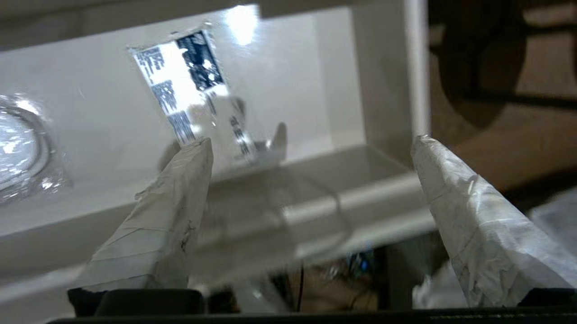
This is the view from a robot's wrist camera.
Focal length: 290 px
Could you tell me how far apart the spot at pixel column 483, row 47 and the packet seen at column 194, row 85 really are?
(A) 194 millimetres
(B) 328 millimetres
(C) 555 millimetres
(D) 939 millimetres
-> D
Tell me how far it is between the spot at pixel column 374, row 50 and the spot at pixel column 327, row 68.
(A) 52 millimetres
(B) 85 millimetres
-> B
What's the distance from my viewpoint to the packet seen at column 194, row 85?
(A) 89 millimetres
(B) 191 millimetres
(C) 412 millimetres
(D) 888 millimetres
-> C
